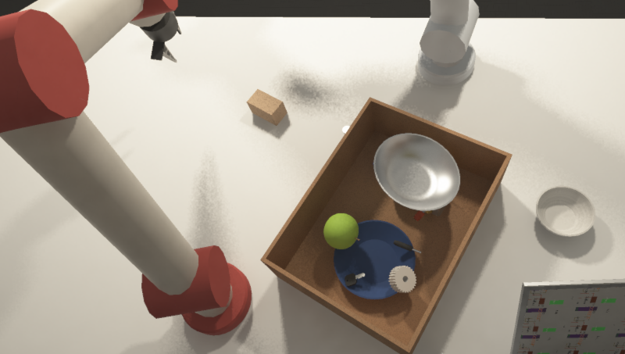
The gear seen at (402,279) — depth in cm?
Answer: 83.3
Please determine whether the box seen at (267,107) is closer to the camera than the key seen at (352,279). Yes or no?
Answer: No.
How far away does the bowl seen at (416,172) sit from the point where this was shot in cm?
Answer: 88.8
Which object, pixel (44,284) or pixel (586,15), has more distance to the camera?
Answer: pixel (586,15)
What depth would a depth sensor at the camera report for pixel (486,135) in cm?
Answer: 99.3
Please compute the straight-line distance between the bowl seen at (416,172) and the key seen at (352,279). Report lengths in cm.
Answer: 24.1
